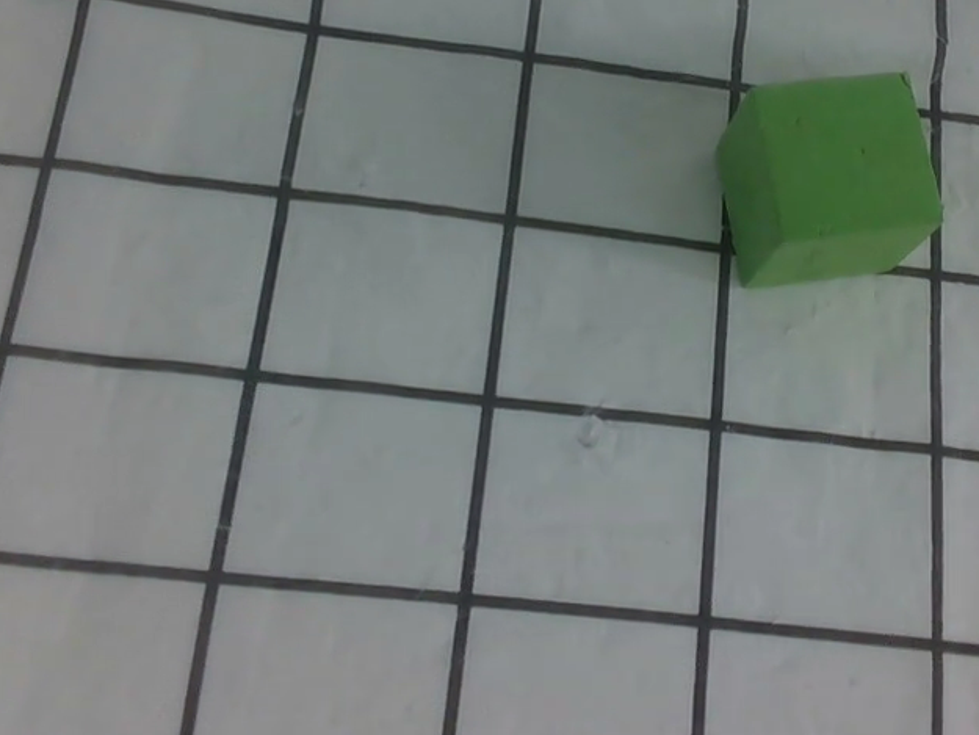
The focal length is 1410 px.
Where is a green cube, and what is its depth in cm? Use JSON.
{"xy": [829, 177], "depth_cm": 28.1}
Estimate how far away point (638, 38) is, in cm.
32.7
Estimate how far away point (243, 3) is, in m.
0.314
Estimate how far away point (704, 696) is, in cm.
27.8
